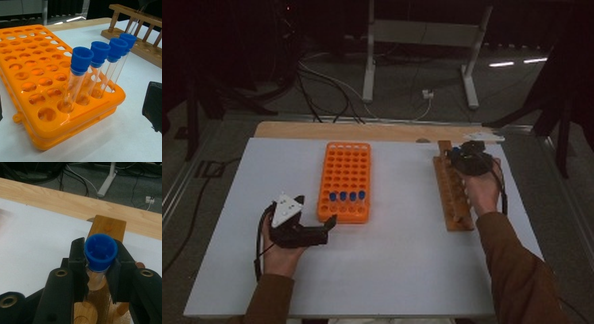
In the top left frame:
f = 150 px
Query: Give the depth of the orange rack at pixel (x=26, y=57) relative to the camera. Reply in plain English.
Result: Looking through the camera, the orange rack at pixel (x=26, y=57) is about 22.2 cm away.
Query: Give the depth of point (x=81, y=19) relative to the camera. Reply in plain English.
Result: Looking through the camera, point (x=81, y=19) is about 242.2 cm away.
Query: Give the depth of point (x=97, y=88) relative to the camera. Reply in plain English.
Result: Looking through the camera, point (x=97, y=88) is about 17.4 cm away.
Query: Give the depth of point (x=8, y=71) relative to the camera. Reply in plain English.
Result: Looking through the camera, point (x=8, y=71) is about 18.2 cm away.
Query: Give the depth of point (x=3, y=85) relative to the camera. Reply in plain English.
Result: Looking through the camera, point (x=3, y=85) is about 22.5 cm away.
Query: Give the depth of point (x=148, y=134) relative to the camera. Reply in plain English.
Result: Looking through the camera, point (x=148, y=134) is about 21.6 cm away.
